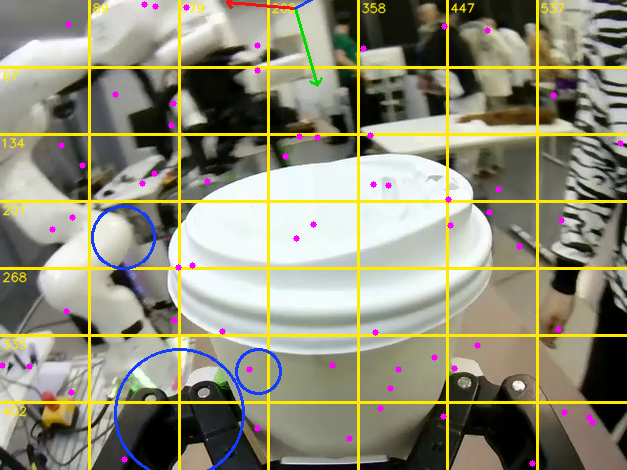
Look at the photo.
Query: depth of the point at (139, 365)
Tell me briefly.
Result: 0.691 m.
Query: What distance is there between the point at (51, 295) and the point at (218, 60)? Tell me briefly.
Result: About 0.499 m.
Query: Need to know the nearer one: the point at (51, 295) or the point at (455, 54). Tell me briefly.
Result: It looks like the point at (51, 295) is nearer.
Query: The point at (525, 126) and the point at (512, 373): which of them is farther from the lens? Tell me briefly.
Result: The point at (525, 126) lies farther out.
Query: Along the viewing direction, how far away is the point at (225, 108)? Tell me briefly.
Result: It's 0.394 m away.
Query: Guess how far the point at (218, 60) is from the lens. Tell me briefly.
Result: Somewhere near 0.351 m.
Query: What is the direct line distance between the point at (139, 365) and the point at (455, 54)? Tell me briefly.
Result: roughly 2.909 m
